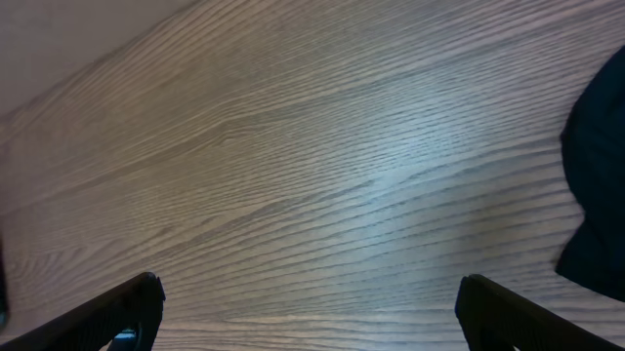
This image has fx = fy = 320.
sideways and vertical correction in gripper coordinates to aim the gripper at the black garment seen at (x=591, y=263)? Right: 206 millimeters and down: 84 millimeters.
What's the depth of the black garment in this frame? 230 millimeters.
